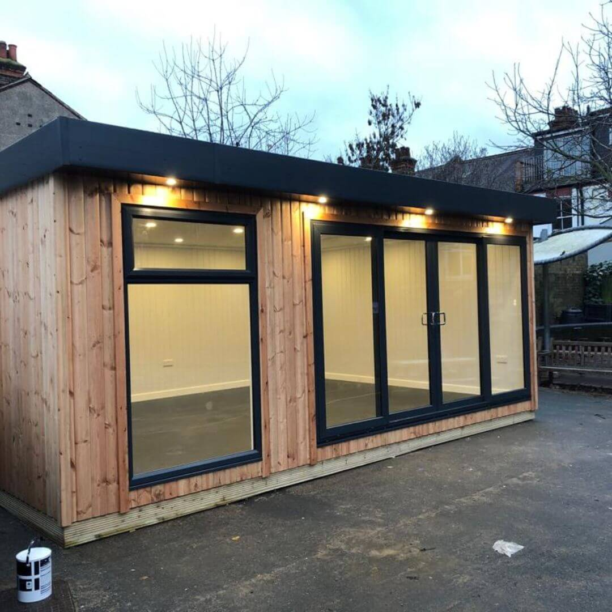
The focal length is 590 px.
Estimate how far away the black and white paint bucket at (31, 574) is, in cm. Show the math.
Edges: (33, 546), (32, 603)
Physical span ≈ 29.6 cm
Span in the image = sqrt((33 - 32)^2 + (603 - 546)^2) = 57 px
Distance from the camera = focal length * physical span / span in the image = 590 * 29.6 / 57 = 306.4 cm
